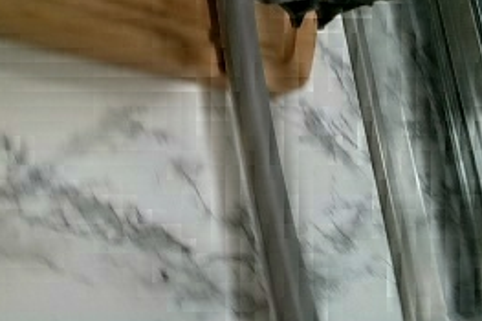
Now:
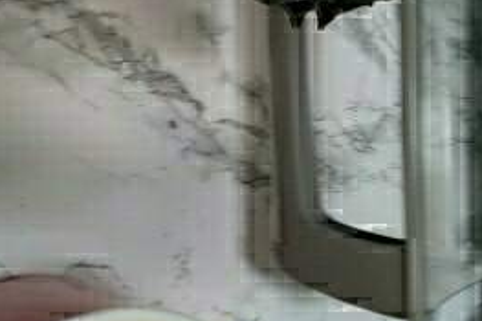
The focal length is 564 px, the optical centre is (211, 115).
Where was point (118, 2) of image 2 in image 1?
[95, 169]
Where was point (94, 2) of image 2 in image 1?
[74, 177]
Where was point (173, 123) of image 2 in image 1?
[164, 275]
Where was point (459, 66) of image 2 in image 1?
[417, 145]
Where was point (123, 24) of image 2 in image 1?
[105, 191]
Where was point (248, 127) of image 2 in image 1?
[236, 258]
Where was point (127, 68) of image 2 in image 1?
[113, 234]
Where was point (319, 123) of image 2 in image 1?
[302, 235]
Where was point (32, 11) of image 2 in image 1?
[14, 202]
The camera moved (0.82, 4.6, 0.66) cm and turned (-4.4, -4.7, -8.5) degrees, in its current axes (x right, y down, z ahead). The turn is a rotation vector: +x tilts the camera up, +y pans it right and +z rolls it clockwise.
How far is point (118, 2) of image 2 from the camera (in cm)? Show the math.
Match in image 1: (95, 169)
Lens distortion: small
Without the rotation = (95, 169) rotated by (4.4, 4.7, 8.5) degrees = (139, 111)
Disparity in y = 111 - 2 = 109 px
Pixels from centre = 111 - 115 = -4 px
Depth = (focal length · move down - pixels from centre · move ahead) / disparity = (564 · 4.6 - (-4) · 0.66) / 109 = (2594.4 - (-2.64)) / 109 = 2597.04 / 109 = 23.8 cm
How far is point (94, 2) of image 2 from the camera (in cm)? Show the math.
Match in image 1: (74, 177)
Lens distortion: small
Without the rotation = (74, 177) rotated by (4.4, 4.7, 8.5) degrees = (118, 116)
Disparity in y = 116 - 2 = 114 px
Pixels from centre = 116 - 115 = 1 px
Depth = (focal length · move down - pixels from centre · move ahead) / disparity = (564 · 4.6 - 1 · 0.66) / 114 = (2594.4 - 0.66) / 114 = 2593.74 / 114 = 22.8 cm
